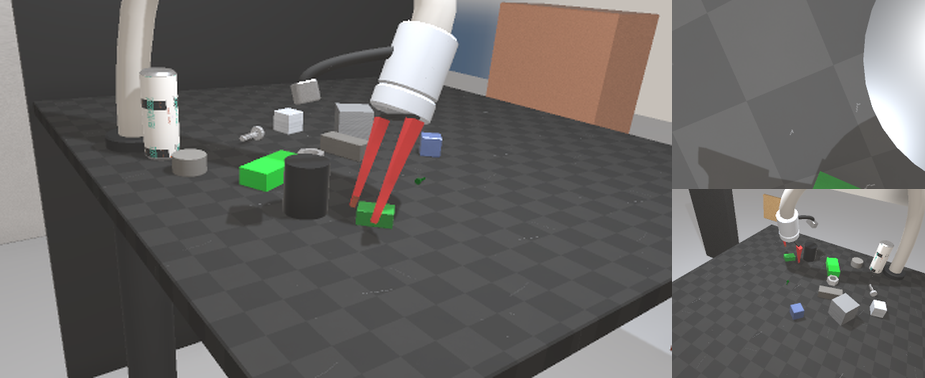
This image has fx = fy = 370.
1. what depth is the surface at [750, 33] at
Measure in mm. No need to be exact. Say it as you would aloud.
one hundred forty-eight millimetres
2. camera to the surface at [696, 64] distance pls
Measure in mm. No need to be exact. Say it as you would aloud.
one hundred fifty-six millimetres
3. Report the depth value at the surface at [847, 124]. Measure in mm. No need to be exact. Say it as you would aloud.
one hundred forty-seven millimetres
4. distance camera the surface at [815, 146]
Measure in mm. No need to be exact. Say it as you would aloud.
one hundred fifty-two millimetres
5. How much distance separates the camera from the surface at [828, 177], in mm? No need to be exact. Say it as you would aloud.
one hundred fifty millimetres
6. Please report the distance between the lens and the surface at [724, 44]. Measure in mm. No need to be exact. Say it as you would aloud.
one hundred fifty-two millimetres
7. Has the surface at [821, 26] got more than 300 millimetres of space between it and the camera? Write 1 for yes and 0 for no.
0
